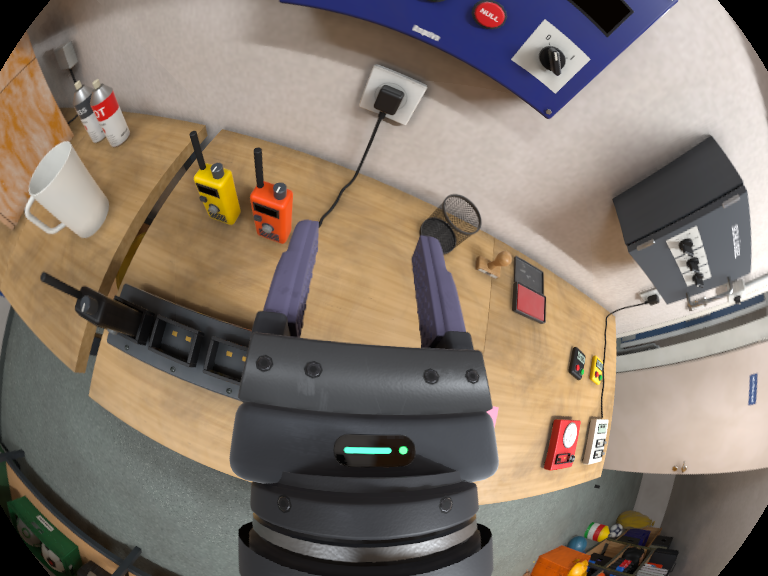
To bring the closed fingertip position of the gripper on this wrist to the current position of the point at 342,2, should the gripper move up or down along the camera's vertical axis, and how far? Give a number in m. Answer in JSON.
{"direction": "up", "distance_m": 0.281}

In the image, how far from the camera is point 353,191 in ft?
1.620

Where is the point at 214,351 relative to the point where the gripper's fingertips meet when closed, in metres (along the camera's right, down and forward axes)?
(-0.214, 0.106, 0.164)

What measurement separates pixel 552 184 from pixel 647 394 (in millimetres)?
2083

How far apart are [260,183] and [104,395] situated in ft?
1.440

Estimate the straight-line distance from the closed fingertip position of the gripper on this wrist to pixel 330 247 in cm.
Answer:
33.1

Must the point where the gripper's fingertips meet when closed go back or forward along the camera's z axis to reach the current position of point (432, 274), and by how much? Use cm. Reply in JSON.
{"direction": "back", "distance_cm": 1.8}

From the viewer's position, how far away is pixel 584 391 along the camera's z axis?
572mm

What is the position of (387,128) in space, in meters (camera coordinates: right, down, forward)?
(0.006, -0.273, 0.399)

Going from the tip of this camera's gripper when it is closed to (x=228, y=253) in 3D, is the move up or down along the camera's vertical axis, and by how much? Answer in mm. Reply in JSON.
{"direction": "up", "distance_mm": 33}

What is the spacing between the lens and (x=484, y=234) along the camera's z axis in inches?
22.82

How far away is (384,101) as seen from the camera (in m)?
0.316

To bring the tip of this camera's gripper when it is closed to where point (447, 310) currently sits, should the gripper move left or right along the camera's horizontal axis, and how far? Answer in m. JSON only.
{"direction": "right", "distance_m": 0.032}

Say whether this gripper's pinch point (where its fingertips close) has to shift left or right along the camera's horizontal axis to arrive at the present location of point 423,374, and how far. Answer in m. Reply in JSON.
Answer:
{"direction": "right", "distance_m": 0.019}

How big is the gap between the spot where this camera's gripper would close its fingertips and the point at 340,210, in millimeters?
371

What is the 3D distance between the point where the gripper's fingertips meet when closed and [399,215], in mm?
404

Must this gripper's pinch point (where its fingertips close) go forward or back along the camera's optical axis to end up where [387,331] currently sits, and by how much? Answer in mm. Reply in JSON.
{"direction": "forward", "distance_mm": 308}

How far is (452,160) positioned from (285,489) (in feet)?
1.621

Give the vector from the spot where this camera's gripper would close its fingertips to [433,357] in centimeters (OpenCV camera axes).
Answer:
(2.2, 4.3, -5.5)

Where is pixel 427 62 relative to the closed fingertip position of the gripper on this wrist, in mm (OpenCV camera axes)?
(68, -288, 142)
